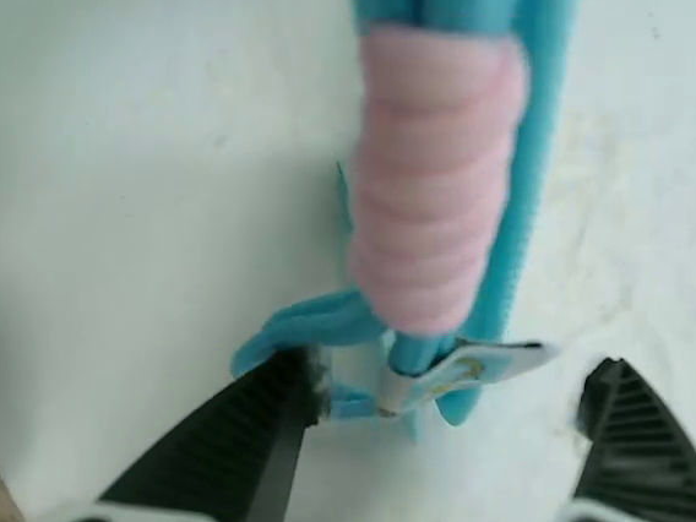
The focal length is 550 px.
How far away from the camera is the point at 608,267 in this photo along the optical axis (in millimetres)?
186

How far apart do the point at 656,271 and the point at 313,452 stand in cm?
12.8

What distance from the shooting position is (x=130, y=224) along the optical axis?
0.234m

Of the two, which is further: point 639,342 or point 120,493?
point 639,342

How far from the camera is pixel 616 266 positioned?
0.610ft

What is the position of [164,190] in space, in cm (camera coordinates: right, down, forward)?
(-7.9, -3.0, 24.0)

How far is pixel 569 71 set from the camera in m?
0.231

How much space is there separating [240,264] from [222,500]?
13.7 cm

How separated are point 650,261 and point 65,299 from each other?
0.716ft

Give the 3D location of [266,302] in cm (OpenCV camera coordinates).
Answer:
(-3.0, 1.5, 20.5)

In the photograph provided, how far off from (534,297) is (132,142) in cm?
18.9

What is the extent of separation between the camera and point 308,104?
0.249 metres

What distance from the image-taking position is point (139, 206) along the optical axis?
239mm

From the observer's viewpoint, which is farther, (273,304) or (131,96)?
(131,96)

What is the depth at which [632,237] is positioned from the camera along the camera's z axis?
0.623 ft

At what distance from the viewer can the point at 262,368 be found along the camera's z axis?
0.118 metres
